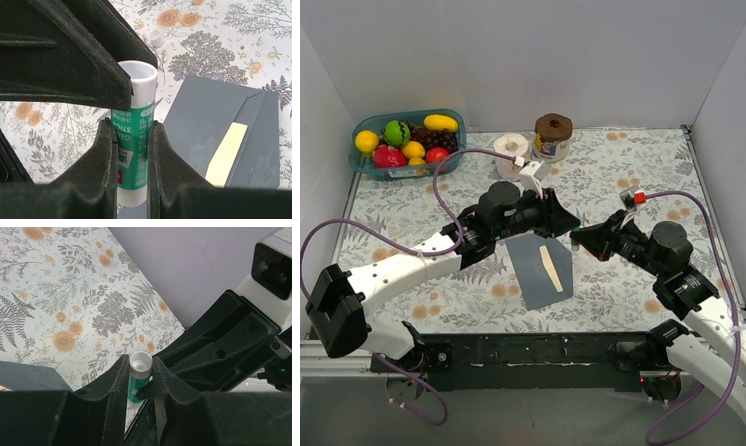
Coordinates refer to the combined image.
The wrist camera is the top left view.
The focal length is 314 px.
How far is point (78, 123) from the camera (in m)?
0.490
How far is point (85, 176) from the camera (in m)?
0.084
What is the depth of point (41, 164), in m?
0.479
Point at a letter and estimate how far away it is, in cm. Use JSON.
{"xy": [227, 153], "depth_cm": 36.0}
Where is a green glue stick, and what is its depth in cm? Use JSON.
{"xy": [137, 137], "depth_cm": 13.2}
